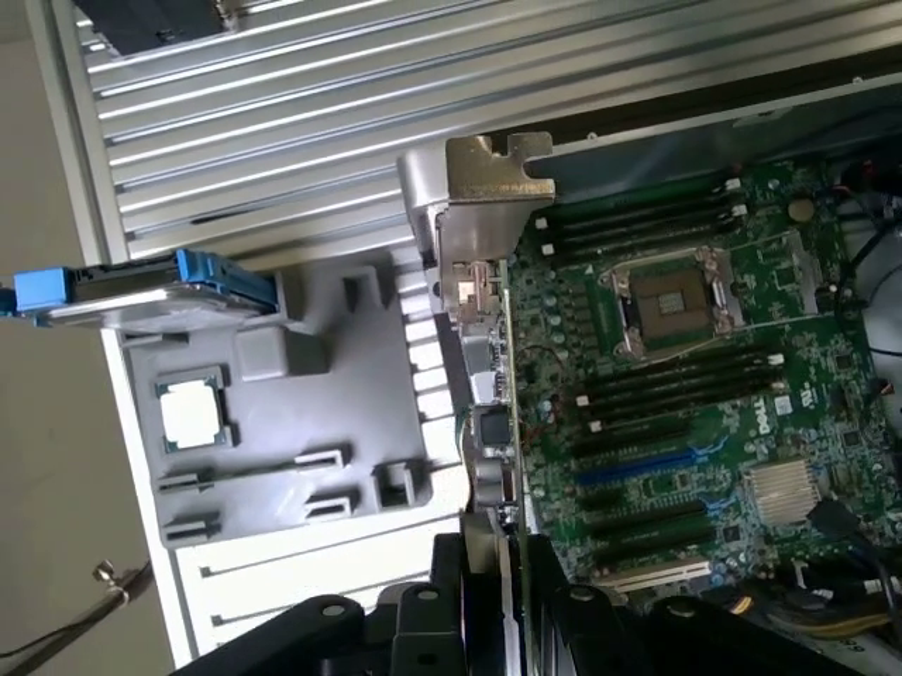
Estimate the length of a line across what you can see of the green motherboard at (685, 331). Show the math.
Real span ≈ 30.5 cm
Edge pixels: (657, 186), (735, 580)
Apparent span = √((735 − 657)² + (580 − 186)²) = 402 px
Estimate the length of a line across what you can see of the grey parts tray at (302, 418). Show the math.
Real span ≈ 21.7 cm
Edge pixels: (141, 425), (410, 376)
Apparent span = √((410 − 141)² + (425 − 376)²) = 273 px
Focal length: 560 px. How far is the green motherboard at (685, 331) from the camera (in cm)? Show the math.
Distance = focal length × real span / apparent span = 560 × 30.5 / 402 = 42.5 cm
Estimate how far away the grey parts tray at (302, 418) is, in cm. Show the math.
Distance = focal length × real span / apparent span = 560 × 21.7 / 273 = 44.5 cm
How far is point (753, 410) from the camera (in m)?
0.42
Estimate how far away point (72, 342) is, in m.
1.26
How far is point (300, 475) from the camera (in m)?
0.43
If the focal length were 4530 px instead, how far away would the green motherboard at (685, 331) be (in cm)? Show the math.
Distance = focal length × real span / apparent span = 4530 × 30.5 / 402 = 343.7 cm
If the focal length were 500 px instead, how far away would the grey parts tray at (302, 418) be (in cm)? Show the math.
Distance = focal length × real span / apparent span = 500 × 21.7 / 273 = 39.7 cm
